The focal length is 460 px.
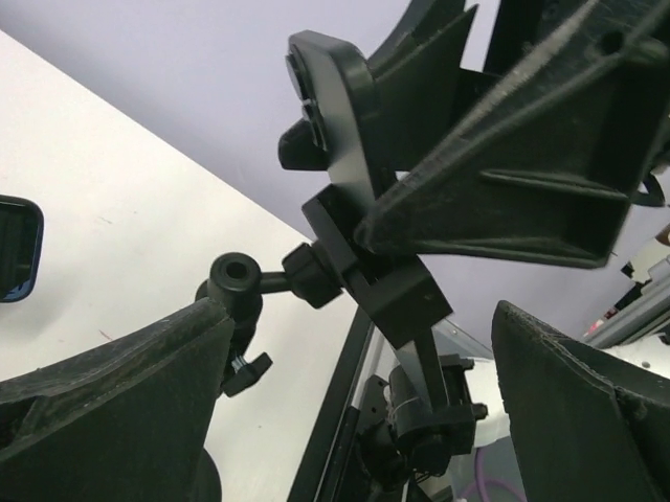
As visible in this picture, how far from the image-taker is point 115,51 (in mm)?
654

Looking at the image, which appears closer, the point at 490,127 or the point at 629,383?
the point at 629,383

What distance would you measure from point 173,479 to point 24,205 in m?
0.29

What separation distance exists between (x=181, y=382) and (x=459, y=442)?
1.065 ft

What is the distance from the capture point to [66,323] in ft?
1.35

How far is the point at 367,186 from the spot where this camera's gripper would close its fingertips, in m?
0.04

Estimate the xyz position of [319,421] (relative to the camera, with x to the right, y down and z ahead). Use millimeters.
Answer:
(-15, 179, 475)

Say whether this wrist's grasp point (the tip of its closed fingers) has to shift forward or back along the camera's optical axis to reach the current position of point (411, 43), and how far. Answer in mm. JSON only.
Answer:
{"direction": "forward", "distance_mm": 37}

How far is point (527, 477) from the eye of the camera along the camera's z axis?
10.5 cm

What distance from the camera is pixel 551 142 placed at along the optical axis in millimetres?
127

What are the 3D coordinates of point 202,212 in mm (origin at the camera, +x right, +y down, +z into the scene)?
(-168, -49, 596)

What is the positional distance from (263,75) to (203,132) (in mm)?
129

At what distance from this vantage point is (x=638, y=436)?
59 millimetres

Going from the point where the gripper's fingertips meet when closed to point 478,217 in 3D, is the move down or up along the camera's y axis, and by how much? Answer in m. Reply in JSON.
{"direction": "up", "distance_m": 0.028}

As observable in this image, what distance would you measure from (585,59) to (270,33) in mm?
548

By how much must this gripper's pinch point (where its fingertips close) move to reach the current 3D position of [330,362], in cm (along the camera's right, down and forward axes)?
(-1.2, 11.3, 38.4)

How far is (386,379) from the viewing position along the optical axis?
566mm

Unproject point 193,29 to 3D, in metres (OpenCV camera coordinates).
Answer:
(-0.185, -0.291, 0.613)

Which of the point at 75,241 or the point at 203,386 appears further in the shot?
the point at 75,241

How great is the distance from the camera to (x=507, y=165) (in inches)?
4.96

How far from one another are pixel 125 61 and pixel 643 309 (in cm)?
79.8

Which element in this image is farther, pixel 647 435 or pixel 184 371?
pixel 184 371

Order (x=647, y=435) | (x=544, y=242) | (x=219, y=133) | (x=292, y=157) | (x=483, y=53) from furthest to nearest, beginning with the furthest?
(x=219, y=133) > (x=483, y=53) > (x=292, y=157) > (x=544, y=242) > (x=647, y=435)

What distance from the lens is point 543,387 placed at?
0.308 feet

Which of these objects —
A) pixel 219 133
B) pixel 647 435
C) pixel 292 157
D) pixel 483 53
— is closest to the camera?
pixel 647 435

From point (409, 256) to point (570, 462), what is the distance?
0.07 metres

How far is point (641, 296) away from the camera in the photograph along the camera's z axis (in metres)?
0.62
